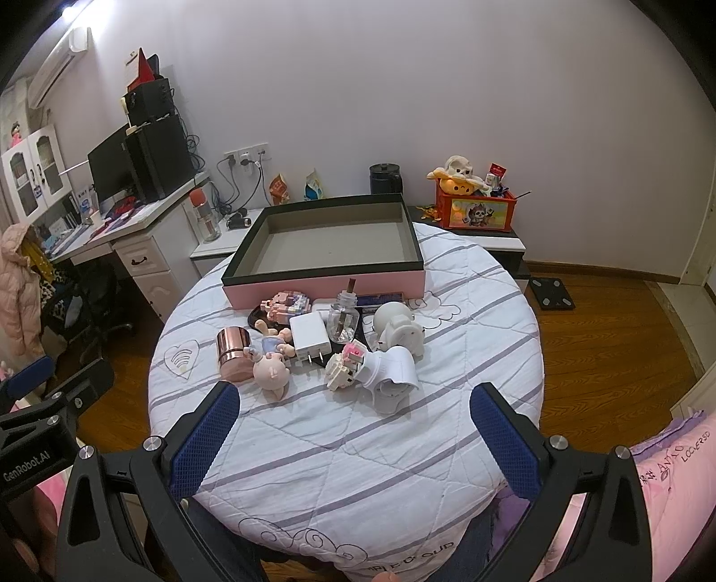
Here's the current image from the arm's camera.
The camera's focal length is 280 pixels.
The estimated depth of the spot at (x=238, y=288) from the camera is 0.371 metres.
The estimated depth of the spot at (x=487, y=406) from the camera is 0.093 metres.
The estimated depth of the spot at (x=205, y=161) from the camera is 1.157 metres.
